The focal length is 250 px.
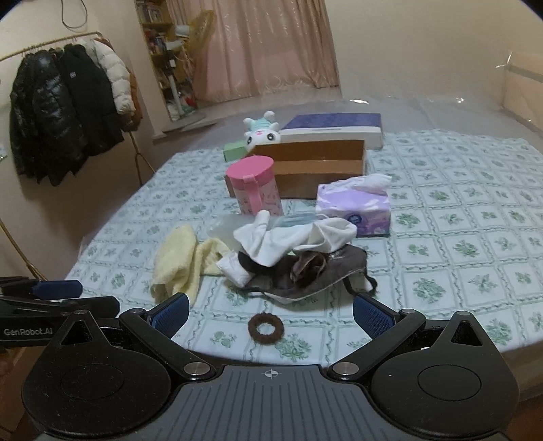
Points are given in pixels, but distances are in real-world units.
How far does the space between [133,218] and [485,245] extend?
0.895 meters

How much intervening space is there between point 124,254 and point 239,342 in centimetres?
40.9

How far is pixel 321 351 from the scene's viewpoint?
11.88 inches

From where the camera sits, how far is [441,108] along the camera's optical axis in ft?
3.285

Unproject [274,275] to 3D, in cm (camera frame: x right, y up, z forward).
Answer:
(0.5, -6.6, 40.5)

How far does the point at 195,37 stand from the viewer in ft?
4.680

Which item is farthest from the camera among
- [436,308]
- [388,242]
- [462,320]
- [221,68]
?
[221,68]

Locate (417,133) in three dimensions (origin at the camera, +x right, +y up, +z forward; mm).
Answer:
(542, 371, 769)

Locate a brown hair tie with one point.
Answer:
[261,328]

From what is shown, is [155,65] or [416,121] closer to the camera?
[416,121]

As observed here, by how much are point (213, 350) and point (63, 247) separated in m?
1.455

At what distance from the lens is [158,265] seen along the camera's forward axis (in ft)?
1.418

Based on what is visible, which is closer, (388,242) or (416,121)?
(388,242)

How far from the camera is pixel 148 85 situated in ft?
5.372

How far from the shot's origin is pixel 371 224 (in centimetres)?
42.4

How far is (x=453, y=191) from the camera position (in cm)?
48.2

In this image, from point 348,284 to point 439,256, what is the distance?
17.9 centimetres

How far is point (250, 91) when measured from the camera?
84.16 inches

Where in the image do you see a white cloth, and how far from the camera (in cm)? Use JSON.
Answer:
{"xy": [292, 239], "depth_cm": 38.0}

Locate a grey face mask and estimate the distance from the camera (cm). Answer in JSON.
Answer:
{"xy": [319, 275], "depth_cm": 35.3}
